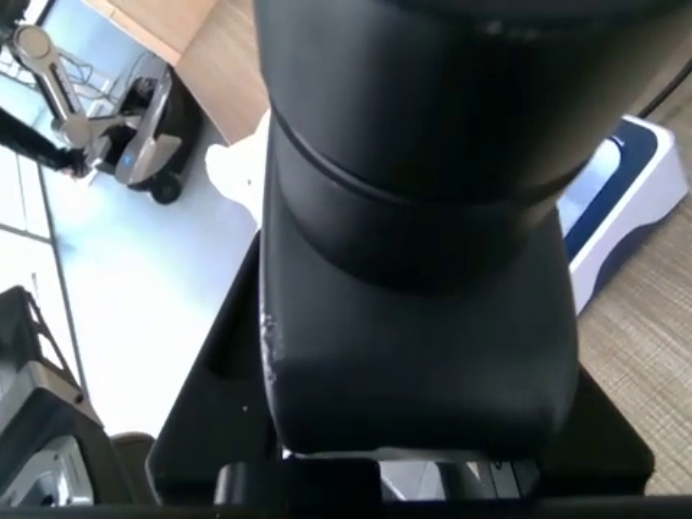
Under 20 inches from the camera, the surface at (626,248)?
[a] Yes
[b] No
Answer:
a
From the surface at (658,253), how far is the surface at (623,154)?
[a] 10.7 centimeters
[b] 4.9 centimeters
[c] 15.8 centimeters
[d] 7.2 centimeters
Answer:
d
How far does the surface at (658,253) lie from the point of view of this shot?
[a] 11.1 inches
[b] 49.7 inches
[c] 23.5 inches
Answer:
a
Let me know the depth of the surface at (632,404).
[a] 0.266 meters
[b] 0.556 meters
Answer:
a
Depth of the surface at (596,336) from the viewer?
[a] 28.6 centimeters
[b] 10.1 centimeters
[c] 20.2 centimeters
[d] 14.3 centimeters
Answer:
a
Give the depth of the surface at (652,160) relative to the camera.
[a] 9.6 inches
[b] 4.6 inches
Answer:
a
